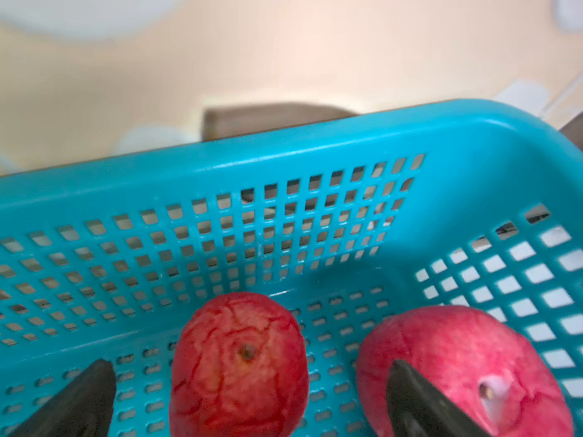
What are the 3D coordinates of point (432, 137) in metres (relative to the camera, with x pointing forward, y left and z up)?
(0.135, -0.062, 0.034)

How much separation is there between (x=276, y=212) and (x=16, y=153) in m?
0.105

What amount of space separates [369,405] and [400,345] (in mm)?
37

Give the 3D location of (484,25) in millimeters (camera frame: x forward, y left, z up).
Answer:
(117, -71, 68)

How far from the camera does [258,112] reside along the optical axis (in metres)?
0.110

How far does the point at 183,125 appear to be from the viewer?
0.335 ft

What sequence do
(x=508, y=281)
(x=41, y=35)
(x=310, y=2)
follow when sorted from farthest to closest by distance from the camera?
(x=508, y=281), (x=310, y=2), (x=41, y=35)

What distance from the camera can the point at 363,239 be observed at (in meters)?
0.180

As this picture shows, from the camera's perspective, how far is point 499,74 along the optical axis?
14.2 cm

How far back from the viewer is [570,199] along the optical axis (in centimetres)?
13.1

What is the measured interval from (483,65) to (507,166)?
4.5cm

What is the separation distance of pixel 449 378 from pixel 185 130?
13.3 centimetres

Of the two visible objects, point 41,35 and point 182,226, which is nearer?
point 41,35

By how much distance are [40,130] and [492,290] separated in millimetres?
210

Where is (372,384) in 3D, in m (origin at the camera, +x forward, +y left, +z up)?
(0.136, -0.036, -0.072)

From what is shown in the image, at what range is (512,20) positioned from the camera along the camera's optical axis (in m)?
0.119

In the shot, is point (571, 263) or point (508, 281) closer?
point (571, 263)

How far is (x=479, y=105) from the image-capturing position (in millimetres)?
141

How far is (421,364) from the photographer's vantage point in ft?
0.392

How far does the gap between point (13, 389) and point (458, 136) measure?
0.259 m

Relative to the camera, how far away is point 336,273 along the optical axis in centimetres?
19.3

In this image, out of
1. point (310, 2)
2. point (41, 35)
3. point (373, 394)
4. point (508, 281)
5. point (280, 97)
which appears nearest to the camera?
point (41, 35)

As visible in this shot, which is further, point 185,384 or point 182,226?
point 182,226
